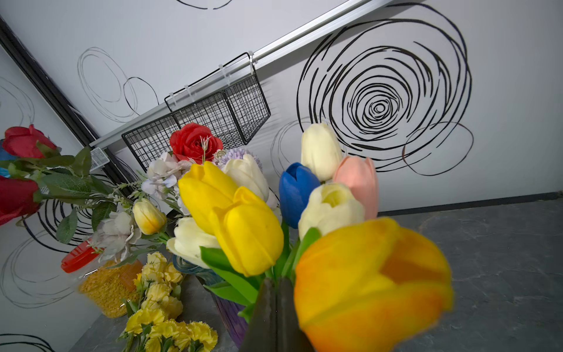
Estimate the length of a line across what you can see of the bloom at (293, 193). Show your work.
Physical span ≈ 3.8 cm
Endpoints: (282, 215), (307, 167)
Apparent span = √((307 - 282)² + (215 - 167)²) = 54 px
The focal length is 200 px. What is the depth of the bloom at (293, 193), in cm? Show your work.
Depth = focal length · physical span / apparent span = 200 · 3.8 / 54 = 14.1 cm
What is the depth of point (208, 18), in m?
0.419
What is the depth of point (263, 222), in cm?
10.3
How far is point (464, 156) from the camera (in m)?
0.412
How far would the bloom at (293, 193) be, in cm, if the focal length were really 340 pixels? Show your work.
Depth = focal length · physical span / apparent span = 340 · 3.8 / 54 = 23.9 cm
